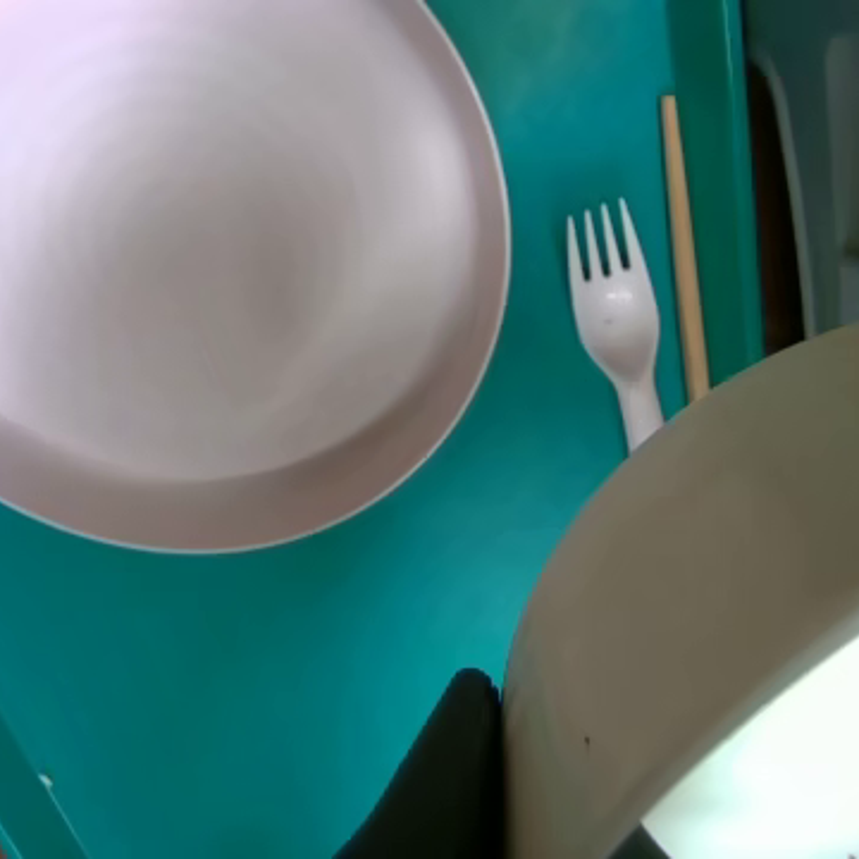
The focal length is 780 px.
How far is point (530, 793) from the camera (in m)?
0.07
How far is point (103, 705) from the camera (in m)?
0.29
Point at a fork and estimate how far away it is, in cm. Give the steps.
Location: (612, 287)
Edges: (580, 336), (656, 317)
Size in the image = √((656 - 580)² + (336 - 317)²) = 78 px
True size ≈ 2.4 cm
Depth = focal length · true size / size in the image = 780 · 2.4 / 78 = 24.0 cm
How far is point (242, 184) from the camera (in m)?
0.22
